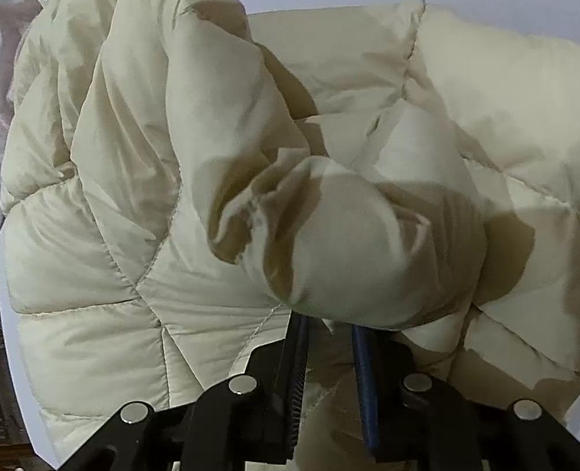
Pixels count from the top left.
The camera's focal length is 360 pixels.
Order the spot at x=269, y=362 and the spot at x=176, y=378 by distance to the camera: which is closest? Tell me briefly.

The spot at x=269, y=362 is nearer.

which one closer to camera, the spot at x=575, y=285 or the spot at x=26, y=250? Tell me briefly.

Going with the spot at x=575, y=285.

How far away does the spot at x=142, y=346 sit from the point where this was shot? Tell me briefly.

It's roughly 6.4 in from the lens.

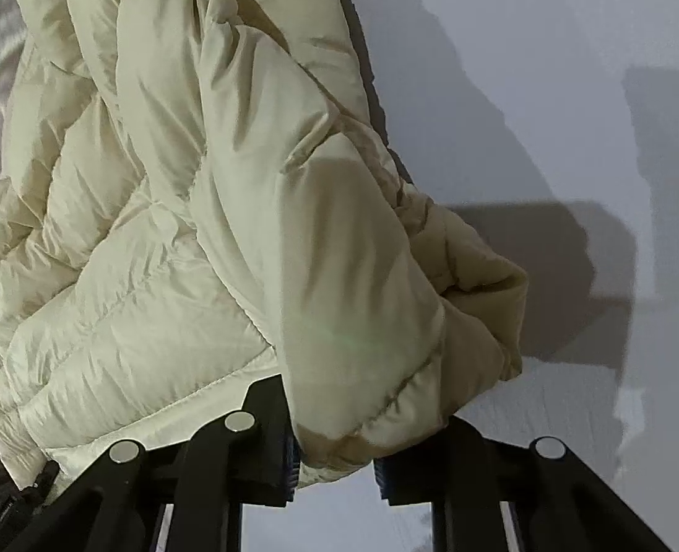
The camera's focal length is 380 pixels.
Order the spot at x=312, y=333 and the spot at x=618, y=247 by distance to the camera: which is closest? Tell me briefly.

The spot at x=312, y=333 is nearer.

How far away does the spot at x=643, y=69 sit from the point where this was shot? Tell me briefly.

It's roughly 3.0 in from the lens.

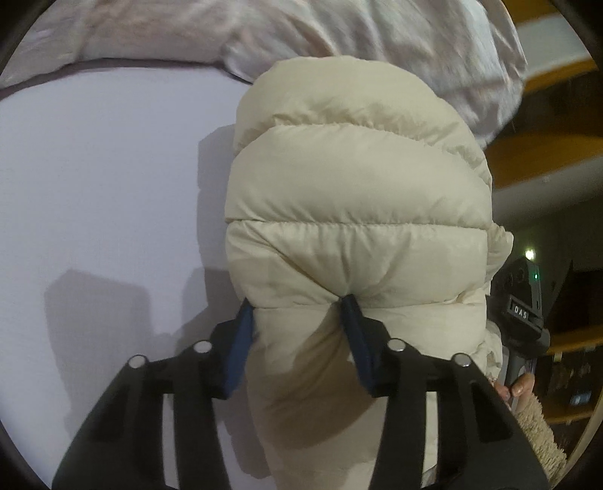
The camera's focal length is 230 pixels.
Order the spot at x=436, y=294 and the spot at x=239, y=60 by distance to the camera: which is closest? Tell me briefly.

The spot at x=436, y=294 is nearer.

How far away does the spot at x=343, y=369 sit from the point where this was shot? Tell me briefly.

It's roughly 3.8 in from the lens.

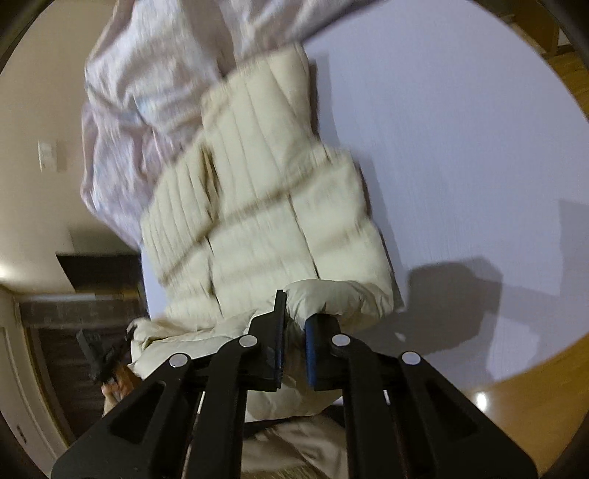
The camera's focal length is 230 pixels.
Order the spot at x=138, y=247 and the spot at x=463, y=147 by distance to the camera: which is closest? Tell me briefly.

The spot at x=463, y=147 is nearer.

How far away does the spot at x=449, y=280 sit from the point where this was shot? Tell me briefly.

It's roughly 5.7 in from the lens.

